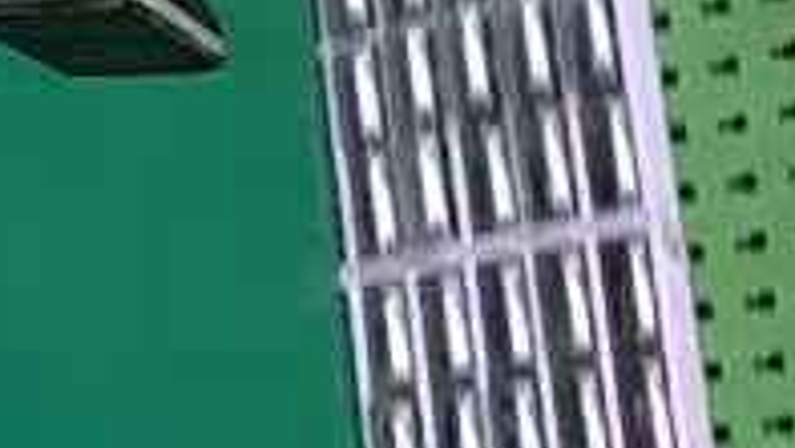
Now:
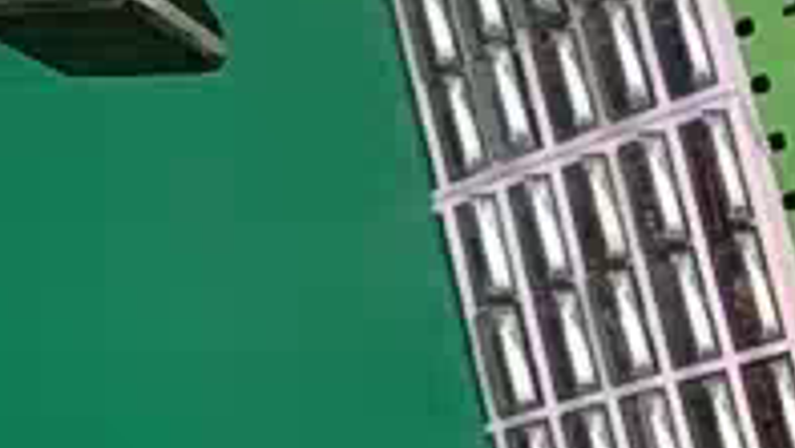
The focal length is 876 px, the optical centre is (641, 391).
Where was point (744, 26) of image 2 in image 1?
[678, 134]
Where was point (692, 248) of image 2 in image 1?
[597, 365]
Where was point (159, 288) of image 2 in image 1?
[20, 385]
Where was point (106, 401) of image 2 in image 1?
out of view
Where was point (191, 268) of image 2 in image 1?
[60, 361]
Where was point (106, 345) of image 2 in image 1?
out of view
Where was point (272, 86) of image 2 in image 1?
[178, 159]
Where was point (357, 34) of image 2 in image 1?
[279, 100]
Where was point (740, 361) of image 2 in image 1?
out of view
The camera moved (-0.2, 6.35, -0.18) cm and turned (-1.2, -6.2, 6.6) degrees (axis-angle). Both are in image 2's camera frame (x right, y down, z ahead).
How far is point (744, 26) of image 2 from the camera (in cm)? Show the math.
In image 1: (678, 134)
Lens distortion: small
With the camera's turn undone = (678, 134) rotated by (1.2, 6.2, -6.6) degrees = (743, 104)
Shift in y = 104 − 26 = 78 px
Pixels from centre = 104 − 391 = -287 px
Depth = (focal length × move down − pixels from centre × move ahead) ÷ shift = (876 × 6.35 − (-287) × (-0.18)) ÷ 78 = (5562.6 − 51.66) ÷ 78 = 5510.94 ÷ 78 = 70.7 cm
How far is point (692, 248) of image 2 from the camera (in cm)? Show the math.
In image 1: (597, 365)
Lens distortion: small
With the camera's turn undone = (597, 365) rotated by (1.2, 6.2, -6.6) degrees = (688, 346)
Shift in y = 346 − 248 = 98 px
Pixels from centre = 346 − 391 = -45 px
Depth = (focal length × move down − pixels from centre × move ahead) ÷ shift = (876 × 6.35 − (-45) × (-0.18)) ÷ 98 = (5562.6 − 8.1) ÷ 98 = 5554.5 ÷ 98 = 56.7 cm
